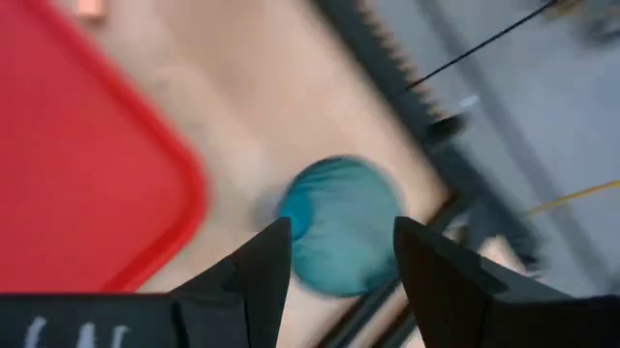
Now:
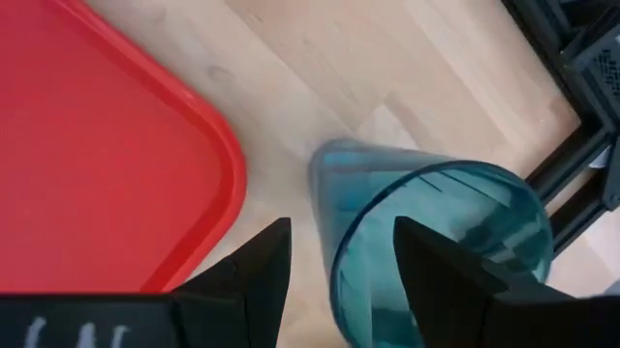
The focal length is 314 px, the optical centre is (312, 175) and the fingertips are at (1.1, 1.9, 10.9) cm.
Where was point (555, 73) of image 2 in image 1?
[427, 154]
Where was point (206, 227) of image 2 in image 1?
[166, 242]
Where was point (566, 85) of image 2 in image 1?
[435, 164]
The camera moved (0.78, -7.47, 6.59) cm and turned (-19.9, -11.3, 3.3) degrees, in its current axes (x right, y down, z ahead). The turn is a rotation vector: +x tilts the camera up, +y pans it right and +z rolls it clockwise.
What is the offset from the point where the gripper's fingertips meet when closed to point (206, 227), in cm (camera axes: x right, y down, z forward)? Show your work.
In image 1: (166, 242)
Lens distortion: small
Without the rotation = (166, 242) rotated by (19.9, 11.3, -3.3) degrees = (239, 137)
Parallax in y = 137 - 227 = -90 px
Pixels from centre = 137 - 175 = -38 px
Depth = (focal length · move down - pixels from centre · move ahead) / parallax = (314 · (-7.47) - (-38) · 6.59) / (-90) = (-2345.58 - (-250.42)) / (-90) = -2095.16 / (-90) = 23.3 cm
Right of the camera = (x - centre x) · depth / focal length = (206 - 312) · 23.3 / 314 = -7.9 cm
Down from the camera = (y - centre y) · depth / focal length = (227 - 175) · 23.3 / 314 = 3.9 cm
From the fingertips = (right, down, depth) - fingertips = (-7.9, 3.9, 23.3) - (1.1, 1.9, 10.9) = (-9.0, 2.0, 12.4) cm
Between the fingers? no
